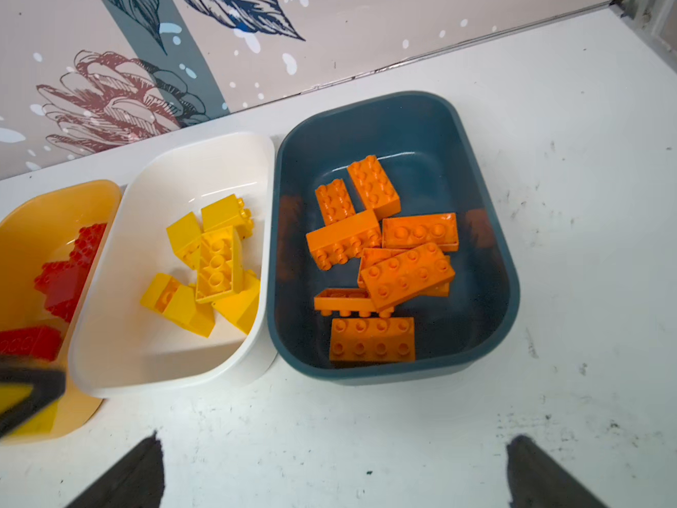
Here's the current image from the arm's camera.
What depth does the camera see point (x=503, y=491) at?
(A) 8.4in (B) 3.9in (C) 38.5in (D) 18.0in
(A) 8.4in
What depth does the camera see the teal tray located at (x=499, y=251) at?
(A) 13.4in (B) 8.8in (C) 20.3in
(B) 8.8in
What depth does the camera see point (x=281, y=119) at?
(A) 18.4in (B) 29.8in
(A) 18.4in
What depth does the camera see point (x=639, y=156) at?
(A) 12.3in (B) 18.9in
(A) 12.3in
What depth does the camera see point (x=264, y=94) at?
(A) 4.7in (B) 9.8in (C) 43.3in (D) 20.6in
(D) 20.6in
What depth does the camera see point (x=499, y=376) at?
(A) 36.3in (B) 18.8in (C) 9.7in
(C) 9.7in
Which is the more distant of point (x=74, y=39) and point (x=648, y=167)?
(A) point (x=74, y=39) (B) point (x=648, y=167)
(A) point (x=74, y=39)
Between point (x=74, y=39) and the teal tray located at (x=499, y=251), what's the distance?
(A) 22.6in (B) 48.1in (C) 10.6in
(A) 22.6in
